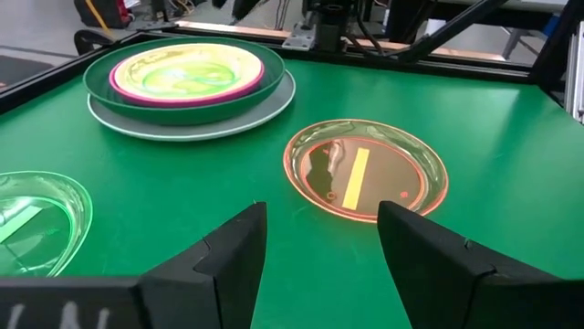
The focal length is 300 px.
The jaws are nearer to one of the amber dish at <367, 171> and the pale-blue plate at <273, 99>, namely the amber dish.
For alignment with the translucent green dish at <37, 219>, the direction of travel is left.
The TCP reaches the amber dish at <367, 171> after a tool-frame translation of 62 millimeters right, 48 millimeters down and 180 millimeters forward.
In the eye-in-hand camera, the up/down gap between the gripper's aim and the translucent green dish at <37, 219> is 62 millimeters down.
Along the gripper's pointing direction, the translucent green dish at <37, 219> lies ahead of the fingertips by 106 millimeters.
